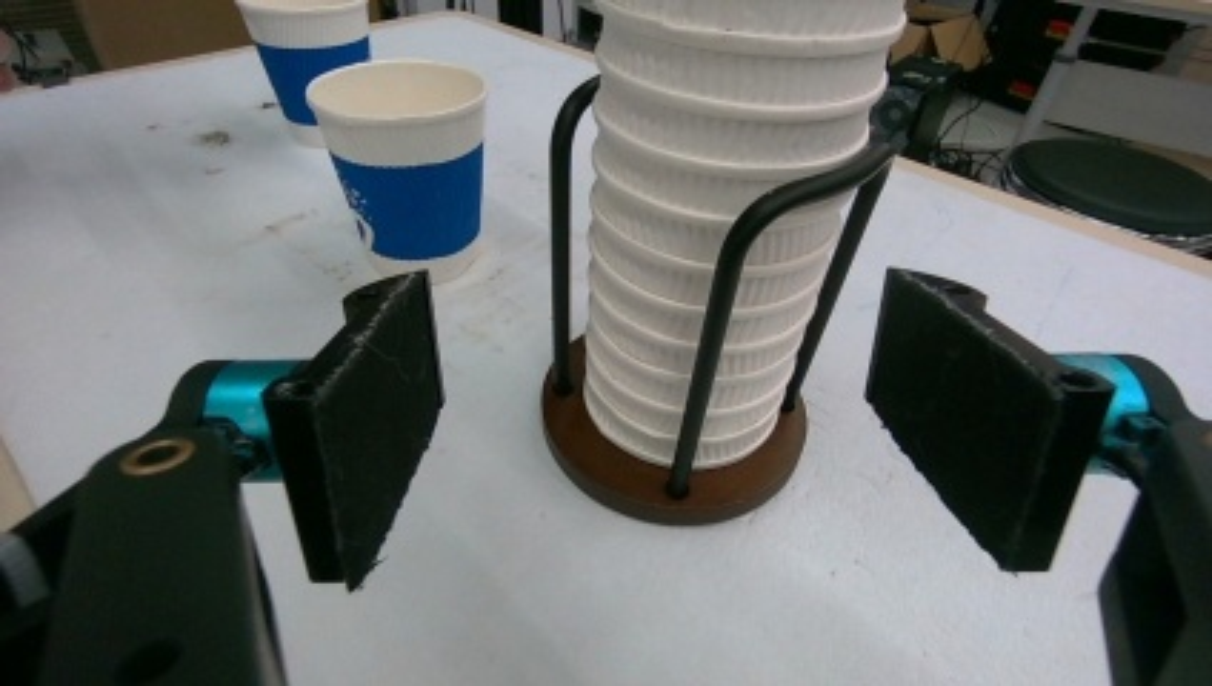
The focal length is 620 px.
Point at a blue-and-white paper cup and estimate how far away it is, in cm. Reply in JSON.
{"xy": [358, 95], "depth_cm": 30.0}
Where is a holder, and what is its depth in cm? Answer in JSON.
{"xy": [641, 490], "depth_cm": 21.5}
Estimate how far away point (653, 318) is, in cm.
18.5
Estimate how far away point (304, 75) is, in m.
0.402
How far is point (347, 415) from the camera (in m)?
0.075
